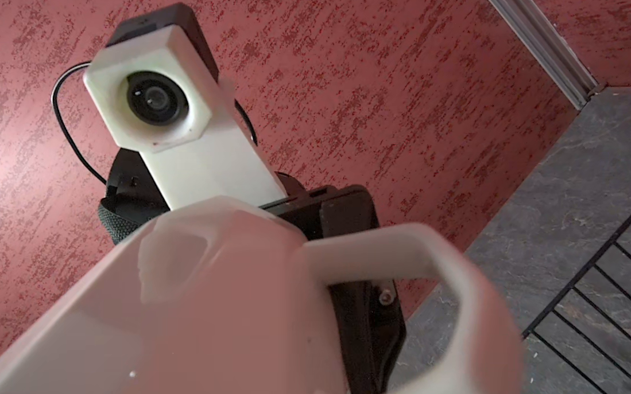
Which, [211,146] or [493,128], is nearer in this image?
[211,146]

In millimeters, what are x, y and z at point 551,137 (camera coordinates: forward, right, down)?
(710, 446, -105)

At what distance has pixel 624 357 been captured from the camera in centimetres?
36.6

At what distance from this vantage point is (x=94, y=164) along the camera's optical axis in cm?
63.8

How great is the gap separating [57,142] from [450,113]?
0.642 meters

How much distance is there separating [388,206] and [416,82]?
0.683 feet

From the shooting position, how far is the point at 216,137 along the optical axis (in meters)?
0.150

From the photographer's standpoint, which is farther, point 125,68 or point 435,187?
point 435,187

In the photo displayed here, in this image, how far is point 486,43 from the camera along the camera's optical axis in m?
0.656

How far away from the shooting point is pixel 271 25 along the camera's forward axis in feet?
2.023

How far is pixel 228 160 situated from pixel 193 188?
0.020 metres

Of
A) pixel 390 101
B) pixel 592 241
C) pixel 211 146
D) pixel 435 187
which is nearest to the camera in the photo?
pixel 211 146

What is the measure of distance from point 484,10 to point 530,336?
0.491 metres

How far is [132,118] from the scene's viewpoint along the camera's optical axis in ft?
0.458

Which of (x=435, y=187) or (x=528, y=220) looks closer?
(x=528, y=220)

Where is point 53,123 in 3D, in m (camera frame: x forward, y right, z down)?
(0.618, -0.398, -0.105)

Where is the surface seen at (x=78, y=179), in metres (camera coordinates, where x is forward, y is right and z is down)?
(0.641, -0.376, -0.024)

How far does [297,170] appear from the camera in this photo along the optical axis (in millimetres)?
673

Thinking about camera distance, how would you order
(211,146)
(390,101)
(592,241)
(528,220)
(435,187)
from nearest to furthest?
(211,146) < (592,241) < (528,220) < (390,101) < (435,187)

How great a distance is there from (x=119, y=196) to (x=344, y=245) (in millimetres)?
187

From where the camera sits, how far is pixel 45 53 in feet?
1.952

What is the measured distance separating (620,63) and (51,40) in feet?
2.812

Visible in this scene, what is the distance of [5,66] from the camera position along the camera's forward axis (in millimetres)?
593
